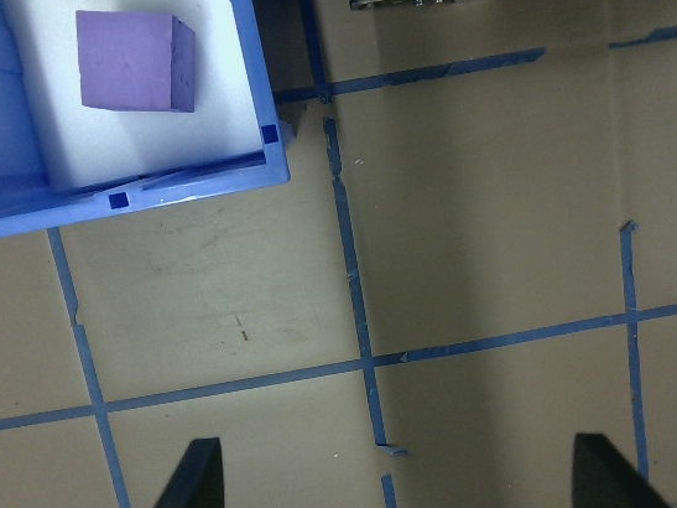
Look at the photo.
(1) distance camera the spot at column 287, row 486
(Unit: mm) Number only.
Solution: 540
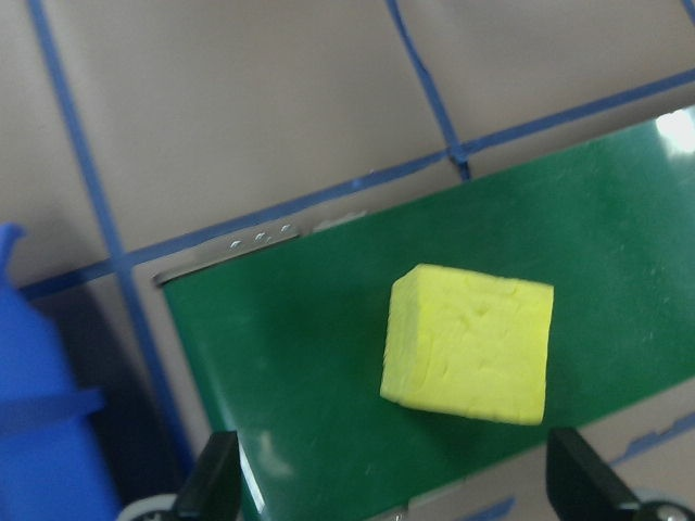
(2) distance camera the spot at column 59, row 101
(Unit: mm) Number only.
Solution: 364
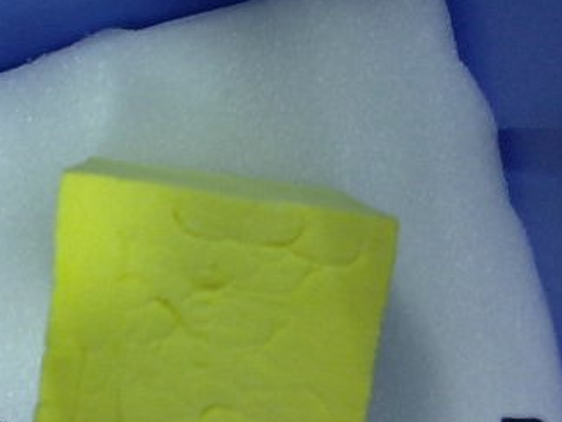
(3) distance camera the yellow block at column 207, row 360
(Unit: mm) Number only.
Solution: 143
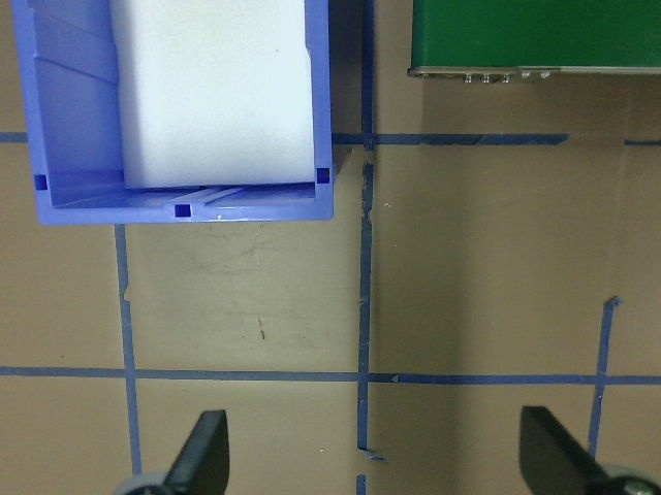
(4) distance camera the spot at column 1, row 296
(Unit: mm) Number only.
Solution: 489
